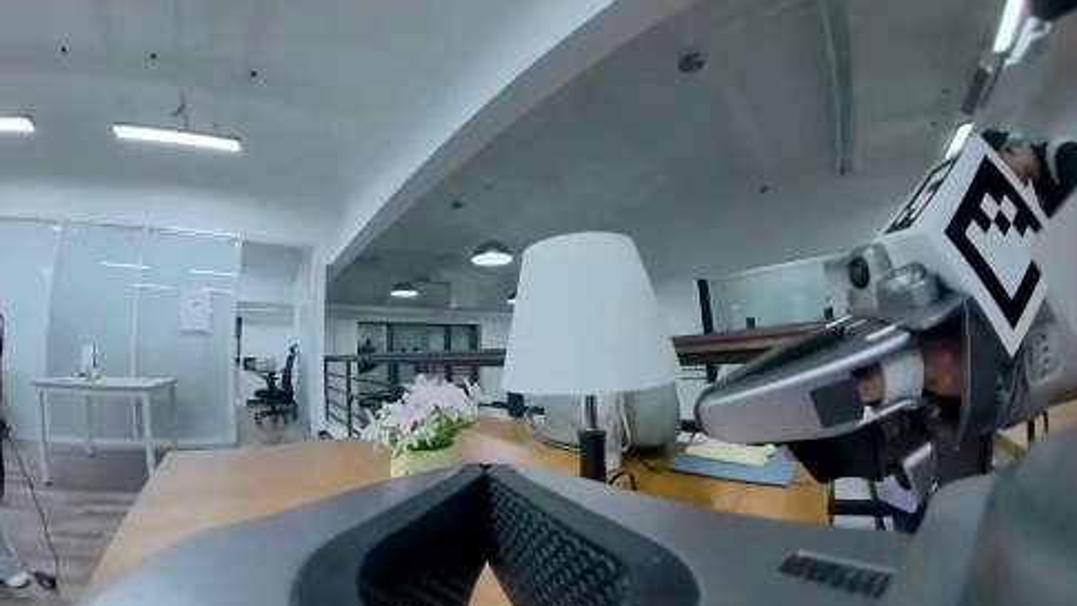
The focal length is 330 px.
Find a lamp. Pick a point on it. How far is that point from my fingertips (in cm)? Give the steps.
Where the fingertips would meet: pixel (519, 454), depth ≈ 11.0 cm
Lamp: pixel (589, 329), depth ≈ 32.1 cm
Forward = object depth - fingertip depth = 32.1 - 11.0 = 21.1 cm
Right of the fingertips ≈ 8.3 cm
Down from the fingertips ≈ -2.5 cm
Total distance = sqrt(forward^2 + right^2 + down^2) = sqrt(21.1^2 + 8.3^2 + (-2.5)^2) = 22.8 cm
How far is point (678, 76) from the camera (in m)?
2.147
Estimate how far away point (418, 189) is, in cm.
239.6
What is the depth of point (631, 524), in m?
0.064
